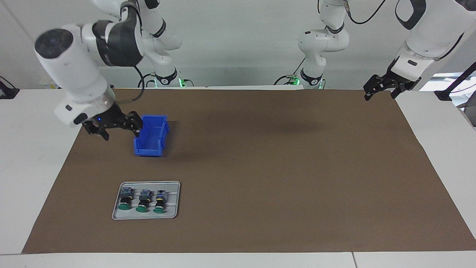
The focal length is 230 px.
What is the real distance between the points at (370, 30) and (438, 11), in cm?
138.5
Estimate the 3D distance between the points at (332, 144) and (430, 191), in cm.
41.3
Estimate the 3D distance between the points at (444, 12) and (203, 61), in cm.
156.1
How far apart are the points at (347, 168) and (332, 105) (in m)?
0.363
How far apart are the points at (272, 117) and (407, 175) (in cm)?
62.6
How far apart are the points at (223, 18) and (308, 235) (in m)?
1.405
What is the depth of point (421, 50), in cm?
55.4
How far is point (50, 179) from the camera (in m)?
0.923
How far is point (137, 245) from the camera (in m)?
0.789
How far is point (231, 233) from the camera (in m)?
0.817
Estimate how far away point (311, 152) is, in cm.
101.7
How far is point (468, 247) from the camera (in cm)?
80.8
